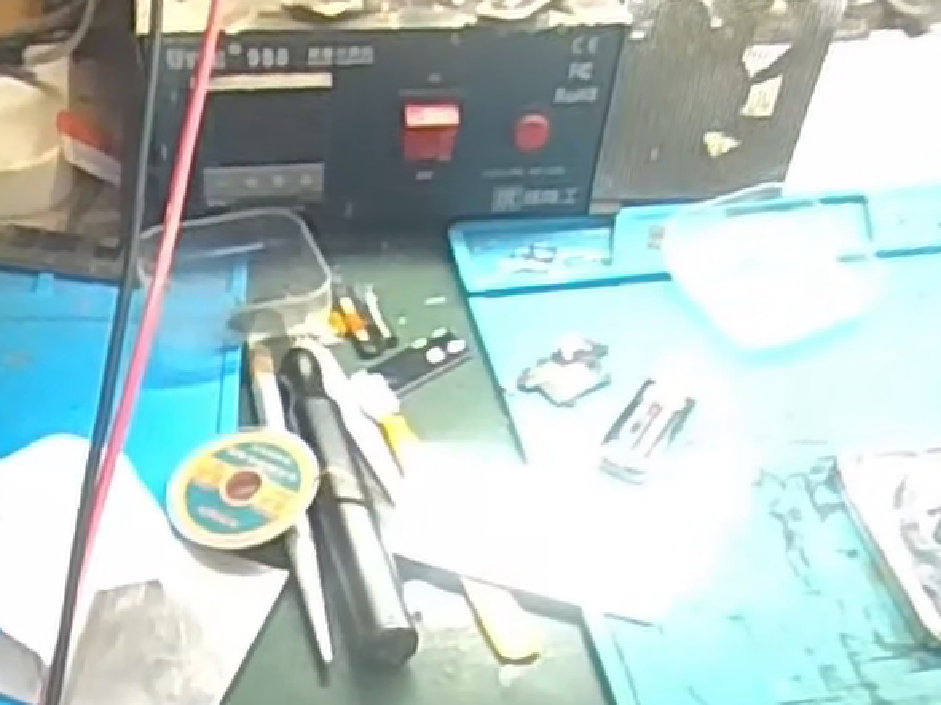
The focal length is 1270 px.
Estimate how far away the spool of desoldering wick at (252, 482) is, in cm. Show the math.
Edge pixels: (167, 488), (318, 488)
True span across the line of sight ≈ 4.6 cm
Span in the image = 318 - 167 = 151 px
Depth = focal length · true span / span in the image = 1270 · 4.6 / 151 = 38.7 cm
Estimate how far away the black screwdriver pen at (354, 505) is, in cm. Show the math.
Edge pixels: (297, 345), (393, 668)
True span across the line of sight ≈ 10.3 cm
Span in the image = √((393 - 297)² + (668 - 345)²) = 337 px
Depth = focal length · true span / span in the image = 1270 · 10.3 / 337 = 38.8 cm
